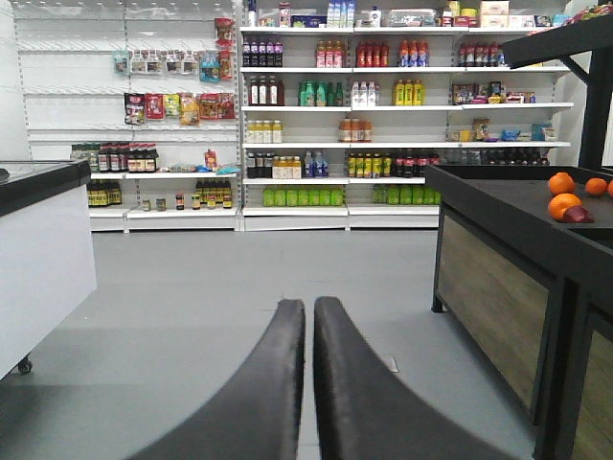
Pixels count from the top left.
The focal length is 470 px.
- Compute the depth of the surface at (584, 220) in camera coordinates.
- 130.5 cm
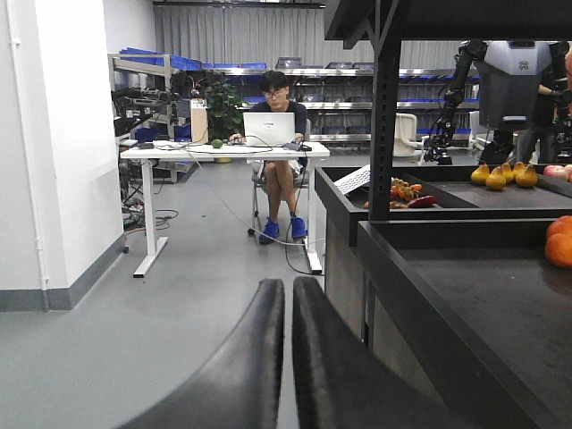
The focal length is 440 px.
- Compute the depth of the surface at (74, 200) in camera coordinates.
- 229.4 cm
